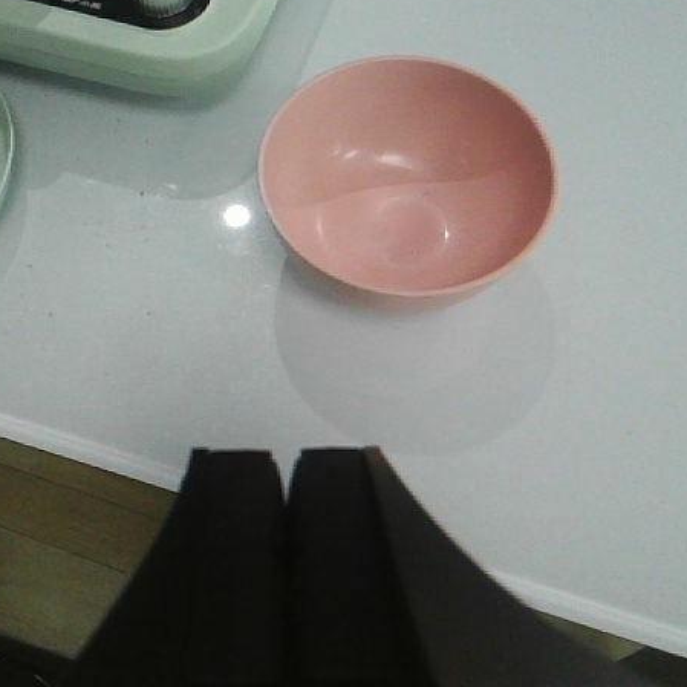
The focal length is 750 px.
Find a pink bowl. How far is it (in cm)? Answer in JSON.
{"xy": [407, 175], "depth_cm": 39.1}
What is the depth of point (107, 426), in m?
0.349
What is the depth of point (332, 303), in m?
0.376
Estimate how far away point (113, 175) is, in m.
0.414
